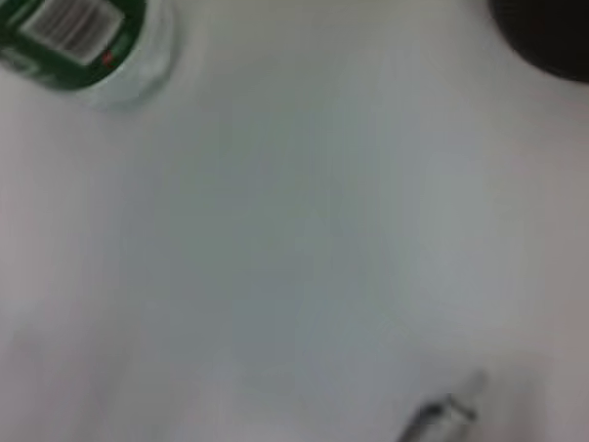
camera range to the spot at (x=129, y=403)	23 centimeters
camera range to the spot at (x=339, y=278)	21 centimeters
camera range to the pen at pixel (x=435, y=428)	19 centimeters
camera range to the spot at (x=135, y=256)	23 centimeters
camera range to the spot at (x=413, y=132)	21 centimeters
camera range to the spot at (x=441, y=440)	19 centimeters
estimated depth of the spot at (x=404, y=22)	21 centimeters
